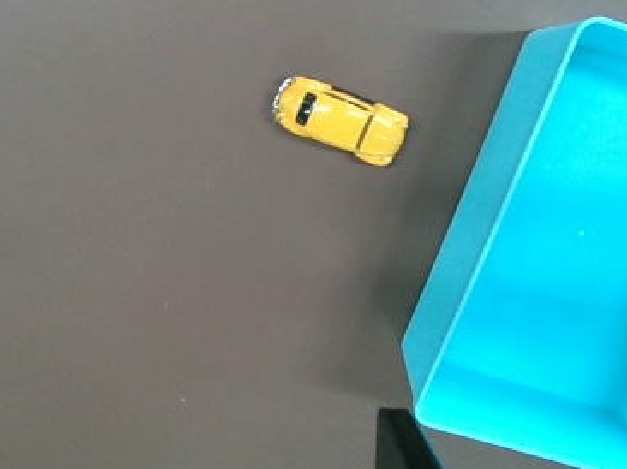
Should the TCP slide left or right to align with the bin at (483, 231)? Right.
